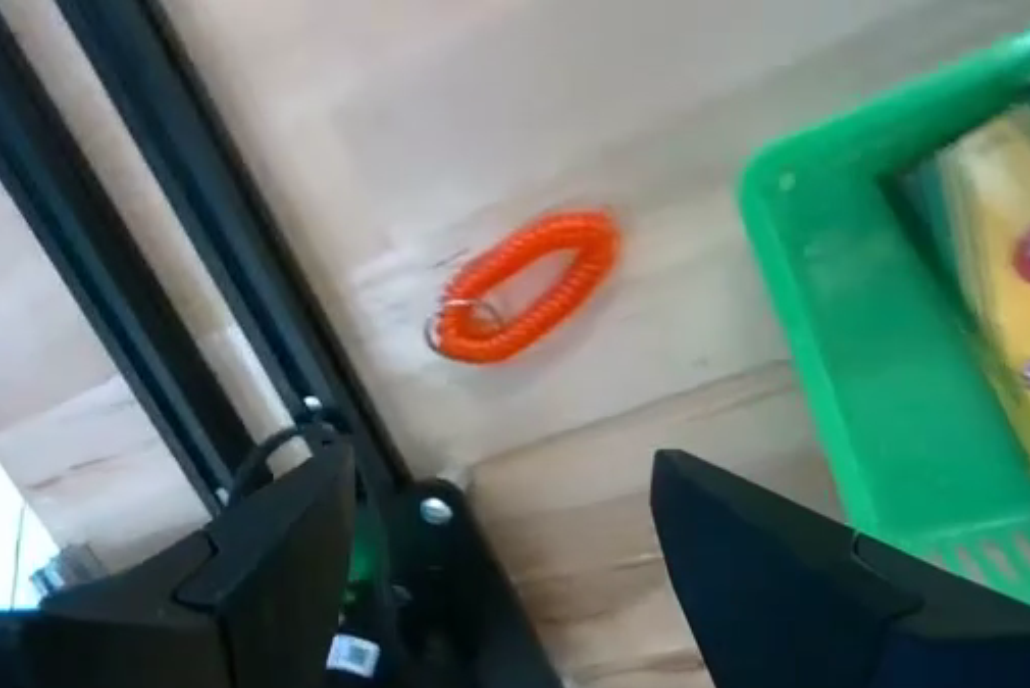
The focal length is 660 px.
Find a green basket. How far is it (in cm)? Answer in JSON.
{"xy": [941, 490], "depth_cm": 19.6}
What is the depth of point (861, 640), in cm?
6.0
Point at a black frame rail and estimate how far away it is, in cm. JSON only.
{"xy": [107, 282], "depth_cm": 22.6}
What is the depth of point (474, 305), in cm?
21.0
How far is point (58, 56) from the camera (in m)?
0.218
